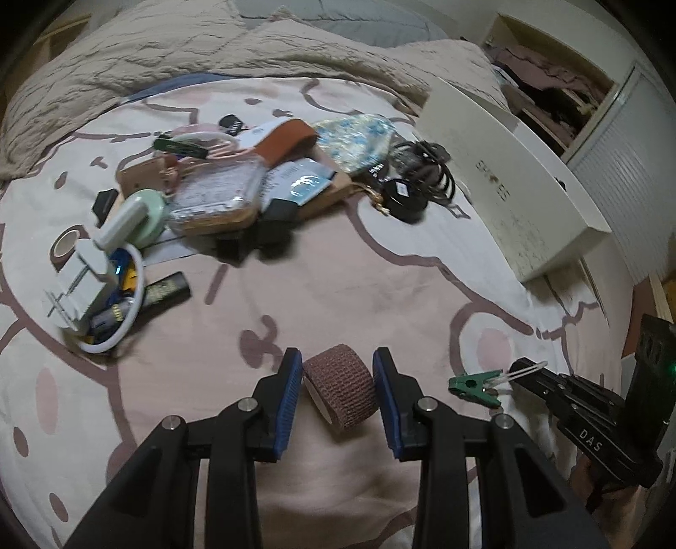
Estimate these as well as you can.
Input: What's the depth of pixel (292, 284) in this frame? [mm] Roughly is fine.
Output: 179 mm or so.
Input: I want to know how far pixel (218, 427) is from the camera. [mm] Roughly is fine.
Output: Looks like 64 mm.
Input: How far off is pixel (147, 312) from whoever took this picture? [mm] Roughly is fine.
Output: Maybe 140 mm.
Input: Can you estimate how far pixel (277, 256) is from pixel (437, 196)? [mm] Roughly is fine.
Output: Best guess: 202 mm.
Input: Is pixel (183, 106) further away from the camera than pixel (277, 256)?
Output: yes
